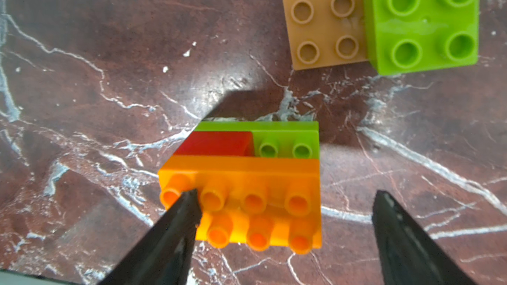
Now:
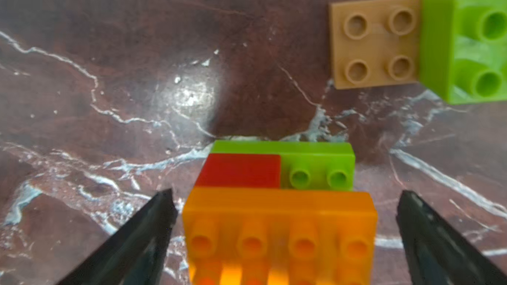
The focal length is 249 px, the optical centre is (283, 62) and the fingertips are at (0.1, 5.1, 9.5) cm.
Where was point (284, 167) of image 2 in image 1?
[255, 142]
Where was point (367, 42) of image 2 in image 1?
[315, 26]
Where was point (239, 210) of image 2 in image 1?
[204, 172]
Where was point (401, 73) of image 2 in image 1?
[350, 52]
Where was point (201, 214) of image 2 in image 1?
[174, 175]
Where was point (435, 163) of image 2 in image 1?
[401, 140]
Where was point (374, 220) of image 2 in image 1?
[316, 180]
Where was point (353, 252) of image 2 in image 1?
[294, 207]
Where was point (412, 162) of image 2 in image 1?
[379, 139]
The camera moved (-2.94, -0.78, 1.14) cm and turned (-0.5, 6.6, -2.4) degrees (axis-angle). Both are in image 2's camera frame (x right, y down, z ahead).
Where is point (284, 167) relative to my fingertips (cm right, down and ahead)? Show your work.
Match in image 1: (255, 142)
Lens distortion: small
With the camera's turn undone = (255, 142) rotated by (0.5, -6.6, 2.4) degrees = (222, 139)
Parallax in x = 222 - 284 = -62 px
Pixels from centre = 222 - 283 = -61 px
Depth = (focal length × move right - pixels from centre × move ahead) / parallax = (249 × (-2.94) - (-61) × 1.14) / (-62) = (-732.06 - (-69.54)) / (-62) = -662.52 / (-62) = 10.7 cm
Right of the camera ≈ 0.0 cm
Down from the camera ≈ 4.2 cm
Offset = (right, down, depth) - fingertips = (0.0, 4.2, 10.7) - (0.1, 5.1, 9.5) = (-0.1, -0.9, 1.2) cm
Is that point where the fingertips would close? maybe
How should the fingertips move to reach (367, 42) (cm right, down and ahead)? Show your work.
Match in image 1: (315, 26)
Lens distortion: small
With the camera's turn undone = (315, 26) rotated by (0.5, -6.6, 2.4) degrees = (288, 25)
Parallax in x = 288 - 367 = -79 px
Pixels from centre = 288 - 283 = 5 px
Depth = (focal length × move right - pixels from centre × move ahead) / parallax = (249 × (-2.94) - 5 × 1.14) / (-79) = (-732.06 - 5.7) / (-79) = -737.76 / (-79) = 9.3 cm
Right of the camera = (x - centre x) × depth / focal length = (367 - 283) × 9.3 / 249 = 3.1 cm
Down from the camera = (y - centre y) × depth / focal length = (42 - 62) × 9.3 / 249 = -0.7 cm
Offset = (right, down, depth) - fingertips = (3.1, -0.7, 9.3) - (0.1, 5.1, 9.5) = (3.0, -5.8, -0.2) cm
Is that point where the fingertips would close? no
